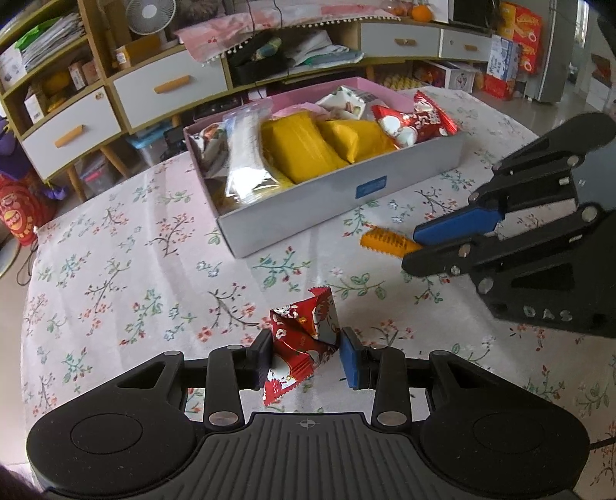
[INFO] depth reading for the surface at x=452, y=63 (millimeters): 1105
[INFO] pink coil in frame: NO
